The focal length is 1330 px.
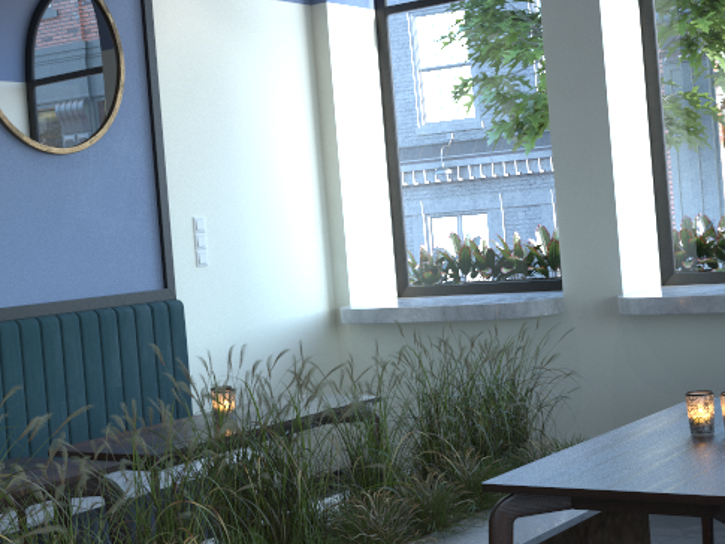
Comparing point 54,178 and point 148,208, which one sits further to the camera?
point 148,208

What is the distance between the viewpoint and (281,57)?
710cm

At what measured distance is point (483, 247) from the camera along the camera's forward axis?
740cm

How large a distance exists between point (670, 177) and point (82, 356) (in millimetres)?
3070

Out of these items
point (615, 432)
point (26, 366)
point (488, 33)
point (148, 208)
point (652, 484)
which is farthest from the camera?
point (488, 33)

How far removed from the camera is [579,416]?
6583 millimetres

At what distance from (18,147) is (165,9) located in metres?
1.19

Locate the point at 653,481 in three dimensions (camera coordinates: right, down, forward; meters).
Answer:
(0.69, 0.49, 3.15)

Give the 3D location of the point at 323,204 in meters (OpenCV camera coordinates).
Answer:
(-0.22, -0.38, 7.35)

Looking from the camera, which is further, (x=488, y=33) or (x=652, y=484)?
(x=488, y=33)

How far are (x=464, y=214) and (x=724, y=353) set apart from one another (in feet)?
6.04

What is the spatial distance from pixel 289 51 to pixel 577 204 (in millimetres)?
1812

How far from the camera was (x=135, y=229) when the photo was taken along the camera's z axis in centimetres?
614

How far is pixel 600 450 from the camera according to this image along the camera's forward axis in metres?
3.62

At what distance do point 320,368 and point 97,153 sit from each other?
193 cm

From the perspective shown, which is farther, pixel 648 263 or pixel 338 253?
pixel 338 253

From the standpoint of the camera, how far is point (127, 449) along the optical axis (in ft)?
14.2

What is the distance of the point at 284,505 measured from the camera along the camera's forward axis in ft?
12.0

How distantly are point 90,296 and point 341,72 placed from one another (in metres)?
2.21

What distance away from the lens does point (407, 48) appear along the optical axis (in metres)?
7.59

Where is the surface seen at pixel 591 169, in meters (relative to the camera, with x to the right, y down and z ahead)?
(1.11, -0.50, 6.45)

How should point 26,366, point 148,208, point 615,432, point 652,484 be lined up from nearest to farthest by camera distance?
point 652,484 < point 615,432 < point 26,366 < point 148,208

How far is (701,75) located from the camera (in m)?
6.62
